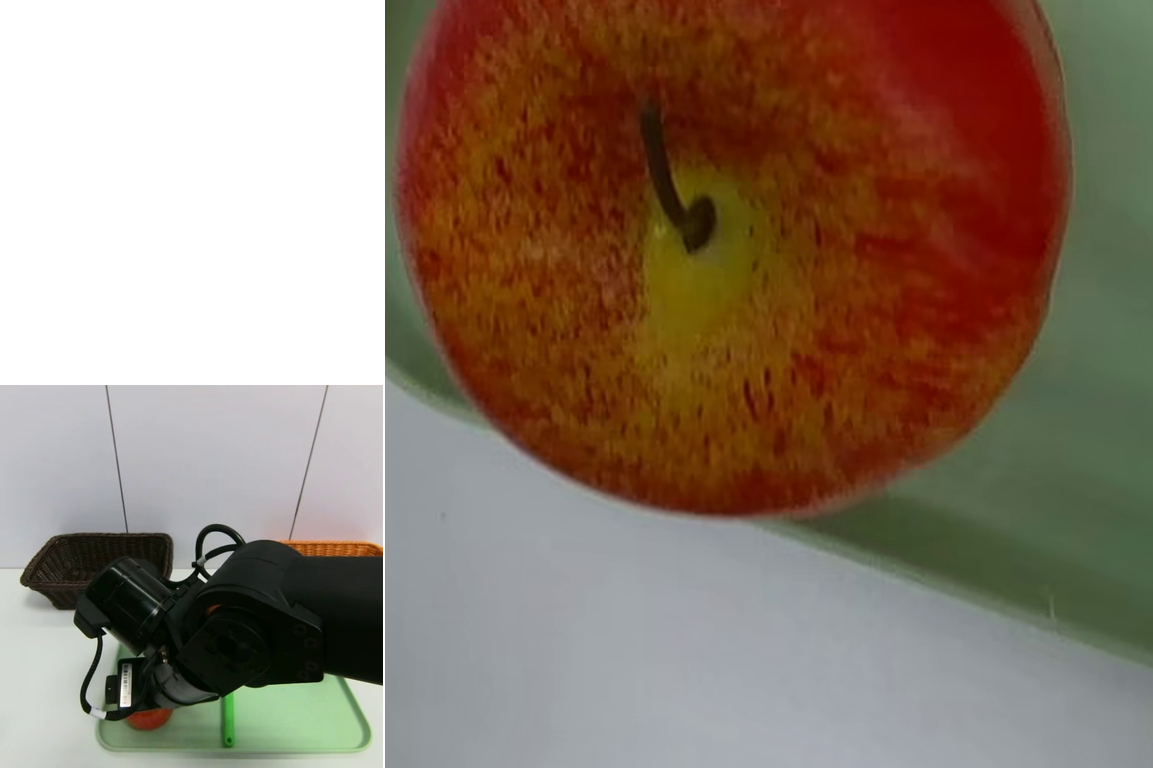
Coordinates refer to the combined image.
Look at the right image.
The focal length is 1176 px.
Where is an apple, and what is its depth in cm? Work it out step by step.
Pixel: (735, 166)
Edges: (398, 170), (1067, 170)
Apparent size = 1067 - 398 = 669 px
Actual size ≈ 7.0 cm
Depth = focal length · actual size / apparent size = 1176 · 7.0 / 669 = 12.3 cm
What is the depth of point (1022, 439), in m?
0.182
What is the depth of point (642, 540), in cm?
20.7
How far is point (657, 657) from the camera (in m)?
0.212
